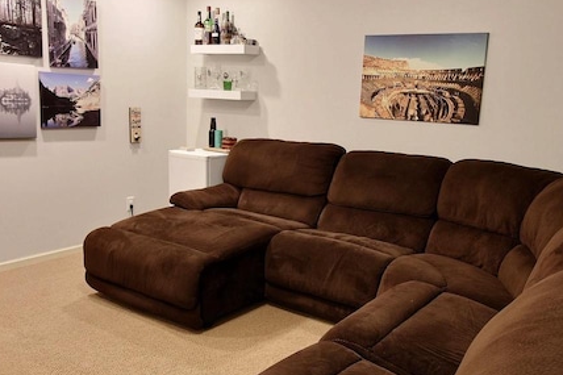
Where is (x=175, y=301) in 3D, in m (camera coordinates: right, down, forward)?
(-0.59, 0.64, 2.94)

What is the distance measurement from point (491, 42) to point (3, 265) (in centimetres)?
392

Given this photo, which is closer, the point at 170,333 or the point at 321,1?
the point at 170,333

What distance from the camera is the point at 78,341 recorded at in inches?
113

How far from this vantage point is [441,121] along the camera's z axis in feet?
13.3

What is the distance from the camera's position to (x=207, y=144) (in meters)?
5.42

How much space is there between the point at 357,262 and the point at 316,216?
2.77ft

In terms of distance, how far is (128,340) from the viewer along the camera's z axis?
289cm

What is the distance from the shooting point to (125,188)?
195 inches

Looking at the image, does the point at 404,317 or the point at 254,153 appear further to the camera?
the point at 254,153

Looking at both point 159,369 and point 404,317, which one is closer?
point 404,317

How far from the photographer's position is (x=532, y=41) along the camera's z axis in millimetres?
3648

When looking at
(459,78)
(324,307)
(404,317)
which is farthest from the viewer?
(459,78)

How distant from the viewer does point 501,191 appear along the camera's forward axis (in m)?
3.01

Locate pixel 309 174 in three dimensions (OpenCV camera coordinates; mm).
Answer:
(208, -93, 3917)

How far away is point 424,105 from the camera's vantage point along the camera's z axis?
13.4ft

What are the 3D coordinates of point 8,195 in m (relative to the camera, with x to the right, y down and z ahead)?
(-2.04, 0.06, 4.04)

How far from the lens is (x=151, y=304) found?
10.2 feet

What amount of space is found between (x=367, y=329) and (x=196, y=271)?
126 centimetres

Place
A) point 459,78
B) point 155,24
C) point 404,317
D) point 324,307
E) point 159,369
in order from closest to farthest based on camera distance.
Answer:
point 404,317 < point 159,369 < point 324,307 < point 459,78 < point 155,24

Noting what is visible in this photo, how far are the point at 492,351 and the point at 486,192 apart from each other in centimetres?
231

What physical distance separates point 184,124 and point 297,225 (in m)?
2.28

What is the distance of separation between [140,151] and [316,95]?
1.74 metres
